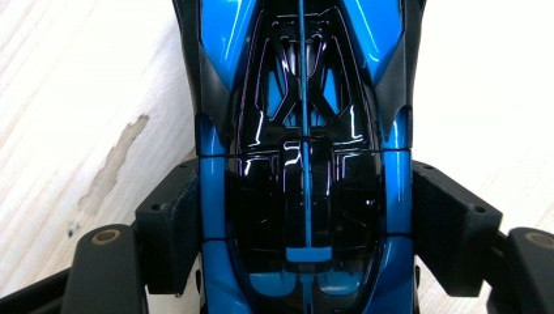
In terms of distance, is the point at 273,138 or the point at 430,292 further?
the point at 430,292

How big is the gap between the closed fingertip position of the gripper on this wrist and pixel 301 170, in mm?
40

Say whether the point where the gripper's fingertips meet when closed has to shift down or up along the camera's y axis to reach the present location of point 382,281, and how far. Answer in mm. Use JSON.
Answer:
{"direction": "down", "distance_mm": 28}

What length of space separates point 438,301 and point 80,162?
14.5cm

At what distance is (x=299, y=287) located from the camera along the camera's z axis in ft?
0.255

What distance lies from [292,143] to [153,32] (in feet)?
0.245

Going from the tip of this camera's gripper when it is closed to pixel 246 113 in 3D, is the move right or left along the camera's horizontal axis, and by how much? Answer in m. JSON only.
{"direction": "left", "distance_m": 0.019}

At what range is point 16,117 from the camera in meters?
0.110

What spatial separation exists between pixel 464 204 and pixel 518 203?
0.062 m

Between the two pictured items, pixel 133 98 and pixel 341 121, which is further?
pixel 133 98

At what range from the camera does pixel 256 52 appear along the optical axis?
7.5 centimetres

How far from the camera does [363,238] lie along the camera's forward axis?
0.077 m

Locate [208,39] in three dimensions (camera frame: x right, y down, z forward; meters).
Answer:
(-0.017, -0.030, 0.073)

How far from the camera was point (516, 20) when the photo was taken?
10.1cm

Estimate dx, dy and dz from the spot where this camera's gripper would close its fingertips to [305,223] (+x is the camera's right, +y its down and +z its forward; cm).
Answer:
(-0.3, 1.1, -3.9)

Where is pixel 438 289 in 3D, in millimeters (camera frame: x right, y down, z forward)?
(59, 49, 102)

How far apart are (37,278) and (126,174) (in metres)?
0.056

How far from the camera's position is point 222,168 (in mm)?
76

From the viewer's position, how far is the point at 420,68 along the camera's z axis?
0.103 meters

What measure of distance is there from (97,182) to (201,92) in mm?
67

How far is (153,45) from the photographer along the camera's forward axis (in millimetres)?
107

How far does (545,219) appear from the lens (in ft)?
0.340

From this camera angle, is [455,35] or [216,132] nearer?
[216,132]

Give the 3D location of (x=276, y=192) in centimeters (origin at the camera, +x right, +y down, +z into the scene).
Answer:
(0.0, 1.0, 7.5)

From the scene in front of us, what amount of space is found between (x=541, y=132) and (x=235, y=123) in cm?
11.1
